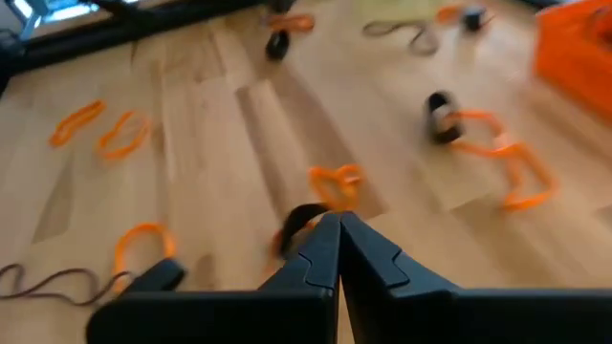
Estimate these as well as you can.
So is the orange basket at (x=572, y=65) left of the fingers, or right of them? right
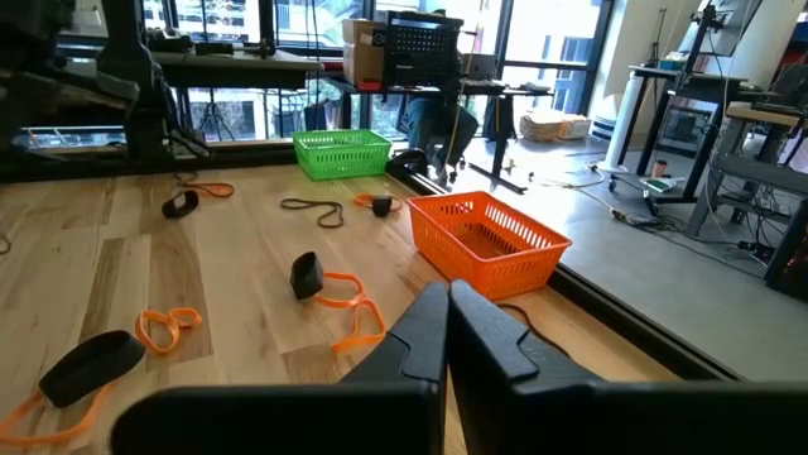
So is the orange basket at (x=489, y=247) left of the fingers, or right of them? right
